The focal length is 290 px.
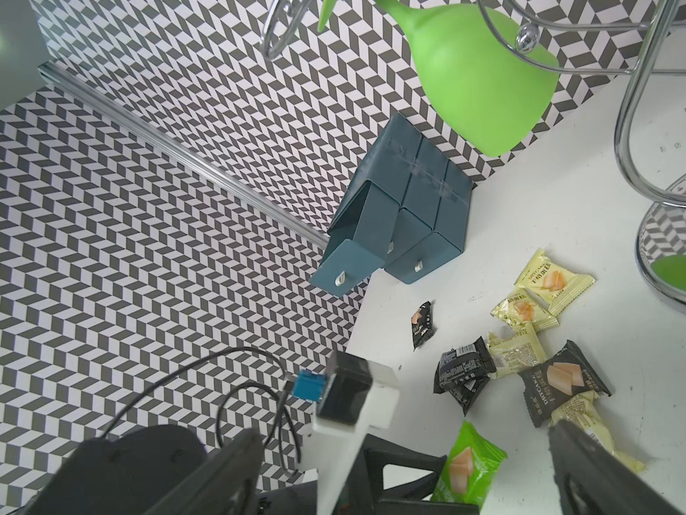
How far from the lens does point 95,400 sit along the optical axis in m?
0.673

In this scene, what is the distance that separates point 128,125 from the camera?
2.903ft

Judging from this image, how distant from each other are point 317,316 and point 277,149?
0.477m

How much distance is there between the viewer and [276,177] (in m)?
0.867

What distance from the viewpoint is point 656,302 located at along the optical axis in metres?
0.212

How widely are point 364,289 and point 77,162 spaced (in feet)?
2.689

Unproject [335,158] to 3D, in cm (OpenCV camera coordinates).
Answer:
(-1.0, -22.7, 73.4)

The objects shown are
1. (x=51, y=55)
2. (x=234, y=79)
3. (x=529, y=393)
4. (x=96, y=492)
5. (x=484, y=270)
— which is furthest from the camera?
(x=51, y=55)

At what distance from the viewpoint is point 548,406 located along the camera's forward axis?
23.8 cm

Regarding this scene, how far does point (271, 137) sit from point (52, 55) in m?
0.555

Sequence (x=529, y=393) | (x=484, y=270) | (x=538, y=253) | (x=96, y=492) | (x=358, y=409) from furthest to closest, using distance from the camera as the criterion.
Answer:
(x=484, y=270), (x=538, y=253), (x=529, y=393), (x=358, y=409), (x=96, y=492)

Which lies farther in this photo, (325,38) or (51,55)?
(51,55)

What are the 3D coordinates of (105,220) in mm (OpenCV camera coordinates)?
(-566, -82, 801)

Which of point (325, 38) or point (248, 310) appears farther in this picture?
point (248, 310)

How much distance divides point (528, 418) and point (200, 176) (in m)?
0.987

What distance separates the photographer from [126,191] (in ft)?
2.773

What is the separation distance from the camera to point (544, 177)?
1.346 ft

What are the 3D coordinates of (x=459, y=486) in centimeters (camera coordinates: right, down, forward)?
(8.8, 16.1, 20.2)

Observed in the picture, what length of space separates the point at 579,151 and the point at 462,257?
0.226 meters

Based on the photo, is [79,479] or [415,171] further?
[415,171]

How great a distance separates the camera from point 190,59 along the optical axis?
0.683 metres

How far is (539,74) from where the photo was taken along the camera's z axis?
204 mm

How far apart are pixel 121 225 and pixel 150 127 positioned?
0.275 metres
